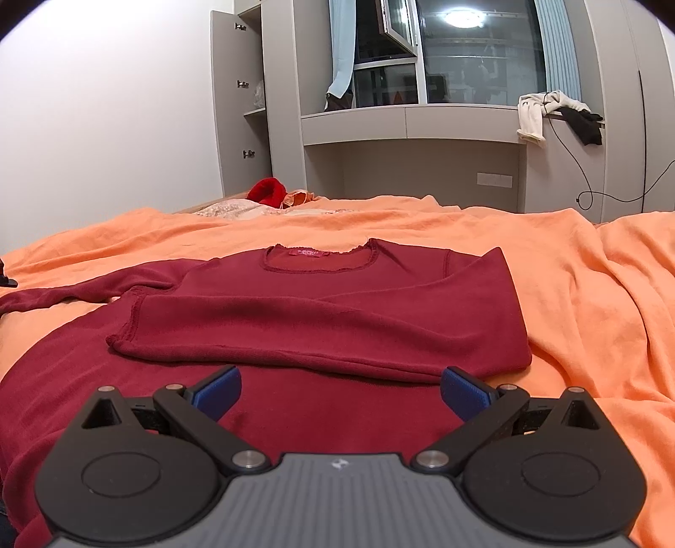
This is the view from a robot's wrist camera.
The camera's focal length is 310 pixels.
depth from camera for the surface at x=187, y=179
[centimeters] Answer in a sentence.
The surface at x=187, y=179 is at a depth of 181.7 centimeters.
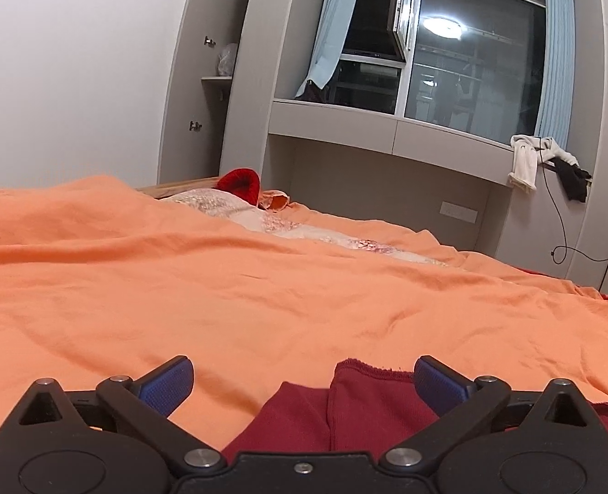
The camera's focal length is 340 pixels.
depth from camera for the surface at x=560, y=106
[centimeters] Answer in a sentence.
The surface at x=560, y=106 is at a depth of 170.3 centimeters.
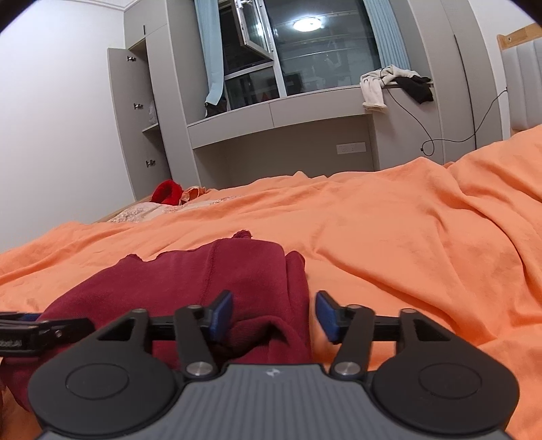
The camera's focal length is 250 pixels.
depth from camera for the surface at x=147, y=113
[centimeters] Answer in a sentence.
The surface at x=147, y=113 is at a depth of 201.7 centimeters.
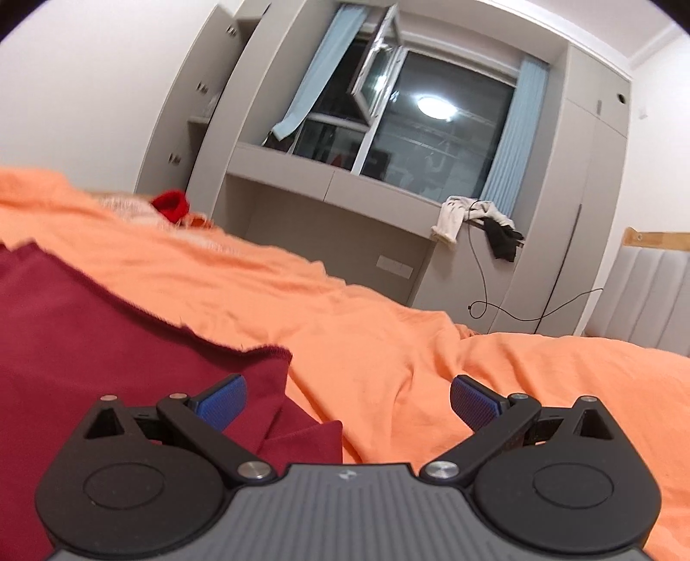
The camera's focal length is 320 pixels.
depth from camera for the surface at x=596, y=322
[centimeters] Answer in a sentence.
The surface at x=596, y=322 is at a depth of 112.5 centimeters.
